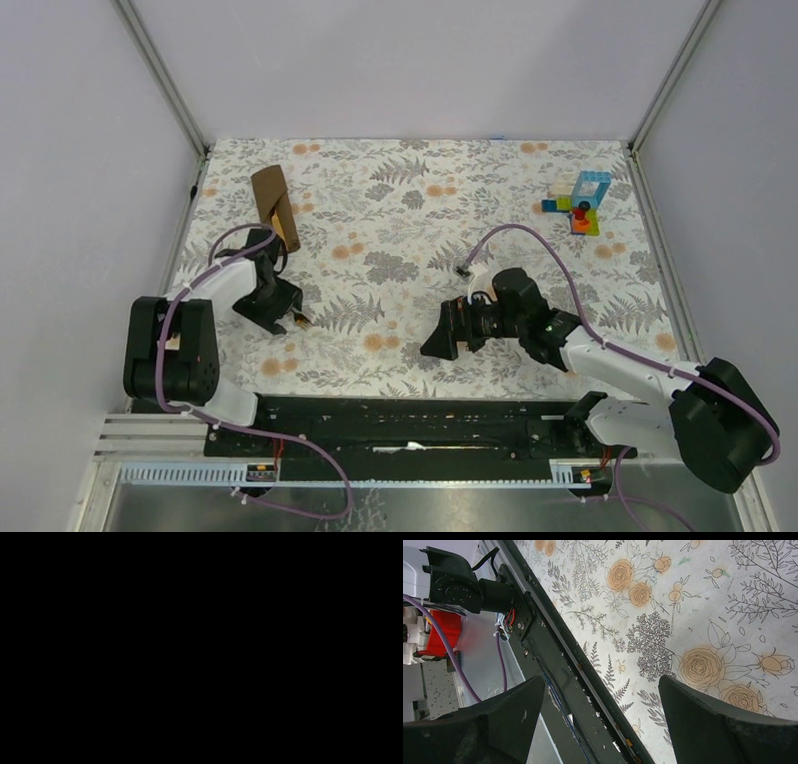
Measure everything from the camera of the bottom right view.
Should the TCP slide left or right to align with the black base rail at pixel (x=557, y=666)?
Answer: left
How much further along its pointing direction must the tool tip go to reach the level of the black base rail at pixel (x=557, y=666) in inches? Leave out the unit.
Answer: 4.7
